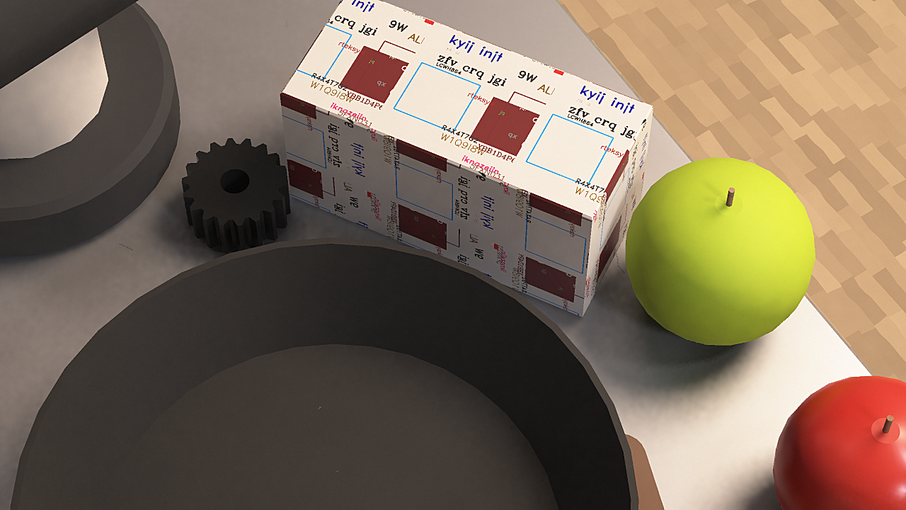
<question>From where this photo was taken, how far away is the box seen at (466, 150)?
1. 56.8 inches 2. 35.2 inches 3. 21.8 inches</question>
<answer>2</answer>
<question>How far off is the gear seen at (236, 195) from whoever took this picture?
1. 37.3 inches 2. 22.5 inches</question>
<answer>1</answer>
<question>Measure the box seen at (466, 150) to the gear seen at (236, 195), straight line.
1. 4.5 inches 2. 6.8 inches</question>
<answer>1</answer>
